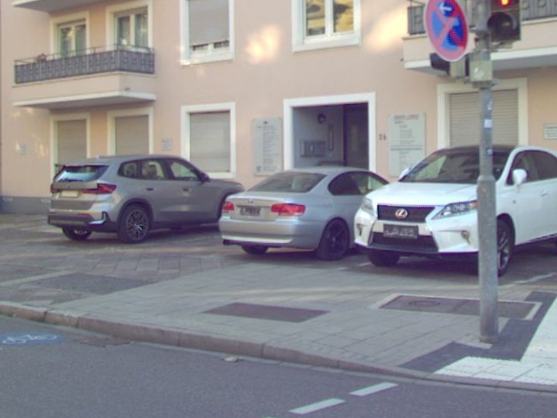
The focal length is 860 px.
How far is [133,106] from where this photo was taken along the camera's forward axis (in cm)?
2159

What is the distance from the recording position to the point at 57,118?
23.5 meters

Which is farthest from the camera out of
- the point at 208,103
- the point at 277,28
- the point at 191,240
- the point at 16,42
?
the point at 16,42

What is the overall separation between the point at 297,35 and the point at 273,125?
6.45 ft

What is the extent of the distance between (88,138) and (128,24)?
3.12 meters

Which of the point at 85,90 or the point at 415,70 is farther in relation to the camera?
the point at 85,90

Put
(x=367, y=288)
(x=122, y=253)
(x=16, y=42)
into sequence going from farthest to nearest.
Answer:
(x=16, y=42) → (x=122, y=253) → (x=367, y=288)

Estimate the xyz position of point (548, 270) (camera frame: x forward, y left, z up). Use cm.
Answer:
(1184, -362, -80)

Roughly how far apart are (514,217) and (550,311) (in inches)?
108

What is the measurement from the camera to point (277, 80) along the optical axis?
18600mm

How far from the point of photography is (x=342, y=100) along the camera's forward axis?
17566mm

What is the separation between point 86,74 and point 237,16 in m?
4.30

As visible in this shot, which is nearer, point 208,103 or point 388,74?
point 388,74

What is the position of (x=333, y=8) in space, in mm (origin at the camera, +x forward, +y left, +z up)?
(17823, -1135, 4066)

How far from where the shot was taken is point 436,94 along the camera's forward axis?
16272mm

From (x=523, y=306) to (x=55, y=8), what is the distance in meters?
17.2

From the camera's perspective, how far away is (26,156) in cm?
2453

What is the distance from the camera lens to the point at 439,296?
32.6 ft

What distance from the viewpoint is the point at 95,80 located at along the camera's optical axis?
811 inches

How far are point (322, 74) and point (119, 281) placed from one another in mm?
7894

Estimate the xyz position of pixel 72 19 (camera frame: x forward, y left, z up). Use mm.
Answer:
(22925, 5591, 4995)

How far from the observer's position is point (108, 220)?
1522 cm

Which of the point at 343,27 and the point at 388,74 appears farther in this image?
the point at 343,27
